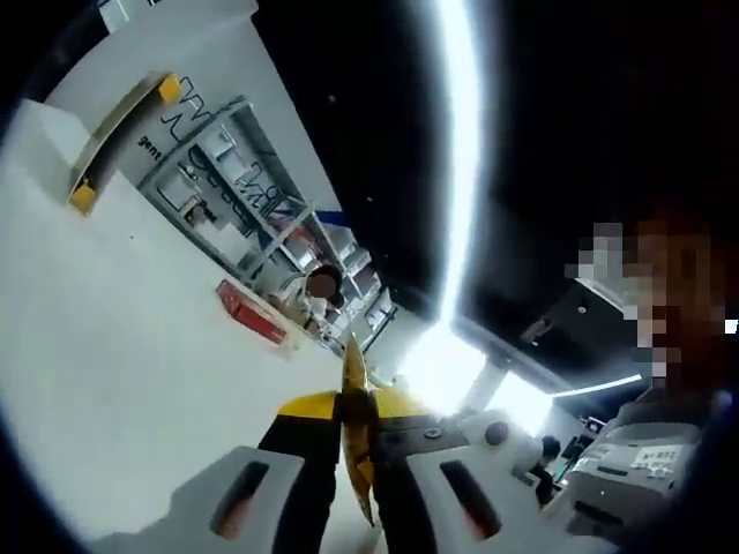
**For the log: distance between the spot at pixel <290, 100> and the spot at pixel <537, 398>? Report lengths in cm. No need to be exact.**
617 cm

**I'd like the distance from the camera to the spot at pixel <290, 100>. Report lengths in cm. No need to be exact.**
229 cm

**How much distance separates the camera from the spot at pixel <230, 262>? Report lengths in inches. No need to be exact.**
92 in

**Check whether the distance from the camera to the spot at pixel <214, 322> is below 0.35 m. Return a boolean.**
false

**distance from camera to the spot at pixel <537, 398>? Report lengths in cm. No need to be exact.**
339 cm

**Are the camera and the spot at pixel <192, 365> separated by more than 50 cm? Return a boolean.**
false

